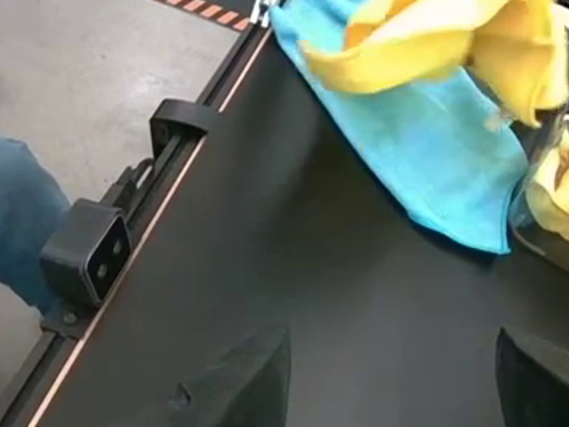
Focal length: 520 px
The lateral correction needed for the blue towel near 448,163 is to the right.
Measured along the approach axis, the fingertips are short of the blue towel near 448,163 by 35.0cm.
